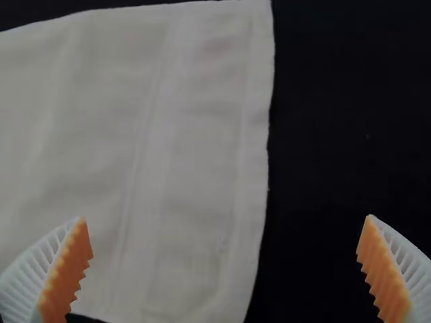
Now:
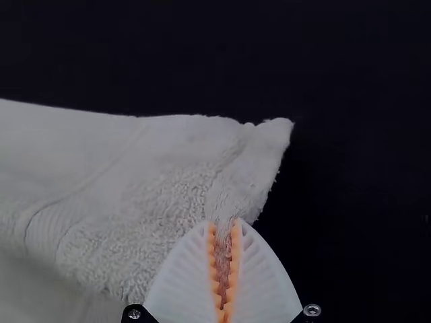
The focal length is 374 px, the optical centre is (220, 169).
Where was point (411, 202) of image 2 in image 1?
[356, 130]
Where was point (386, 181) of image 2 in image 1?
[333, 116]
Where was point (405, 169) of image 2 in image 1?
[348, 107]
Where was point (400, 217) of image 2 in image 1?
[348, 140]
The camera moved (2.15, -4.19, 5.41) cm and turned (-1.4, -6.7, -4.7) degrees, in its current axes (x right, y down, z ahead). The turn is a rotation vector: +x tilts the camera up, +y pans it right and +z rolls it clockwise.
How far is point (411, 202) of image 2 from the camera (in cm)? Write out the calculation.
Same point in image 1: (356, 130)
Lens distortion: too large to triangulate
Depth by eye ~ 17.2 cm
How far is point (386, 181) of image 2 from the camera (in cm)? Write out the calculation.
Same point in image 1: (333, 116)
Lens distortion: too large to triangulate
Depth by eye ~ 18.1 cm
